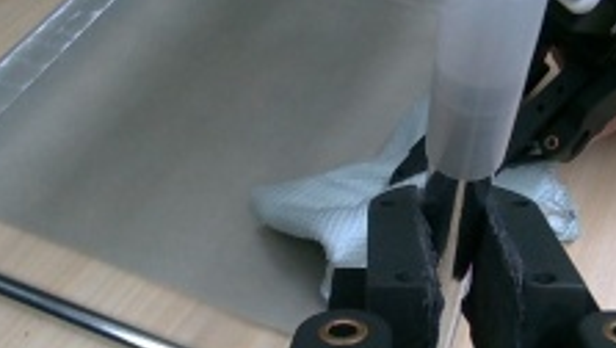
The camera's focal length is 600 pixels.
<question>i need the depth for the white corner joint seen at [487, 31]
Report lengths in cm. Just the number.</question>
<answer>7.4</answer>
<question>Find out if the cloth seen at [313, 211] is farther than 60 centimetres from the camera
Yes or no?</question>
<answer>No.</answer>
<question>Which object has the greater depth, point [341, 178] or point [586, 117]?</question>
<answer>point [341, 178]</answer>
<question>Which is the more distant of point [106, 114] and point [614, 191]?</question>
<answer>point [106, 114]</answer>
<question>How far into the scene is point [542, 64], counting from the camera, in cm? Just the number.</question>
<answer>25.2</answer>
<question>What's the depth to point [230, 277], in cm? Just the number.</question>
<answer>26.6</answer>
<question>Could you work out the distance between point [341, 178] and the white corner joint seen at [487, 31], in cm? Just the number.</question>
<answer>19.4</answer>
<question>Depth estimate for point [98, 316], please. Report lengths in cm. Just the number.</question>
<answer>25.9</answer>
